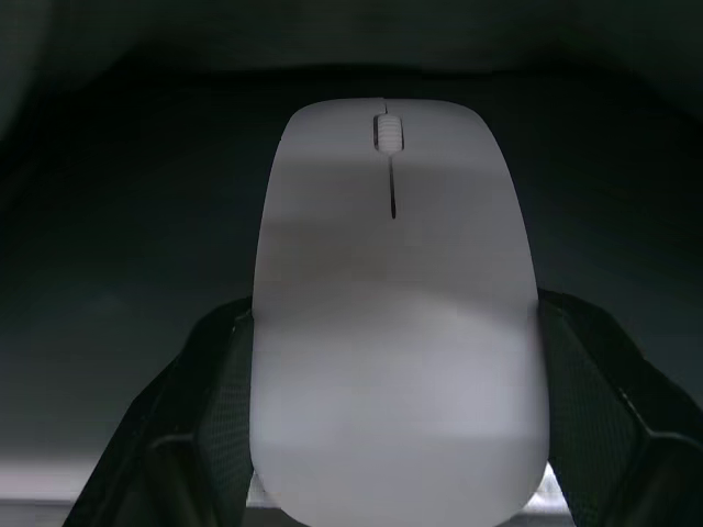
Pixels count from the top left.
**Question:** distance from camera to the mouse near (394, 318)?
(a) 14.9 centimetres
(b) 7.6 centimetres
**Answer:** (b) 7.6 centimetres

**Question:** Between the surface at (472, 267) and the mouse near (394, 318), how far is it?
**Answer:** 1.8 centimetres

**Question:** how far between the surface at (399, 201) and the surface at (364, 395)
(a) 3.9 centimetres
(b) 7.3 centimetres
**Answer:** (a) 3.9 centimetres

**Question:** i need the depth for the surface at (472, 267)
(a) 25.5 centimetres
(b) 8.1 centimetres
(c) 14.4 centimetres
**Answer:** (b) 8.1 centimetres

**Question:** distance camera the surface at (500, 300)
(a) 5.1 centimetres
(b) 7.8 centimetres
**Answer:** (b) 7.8 centimetres

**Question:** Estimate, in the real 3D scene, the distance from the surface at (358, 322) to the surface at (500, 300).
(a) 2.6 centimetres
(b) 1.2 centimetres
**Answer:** (a) 2.6 centimetres

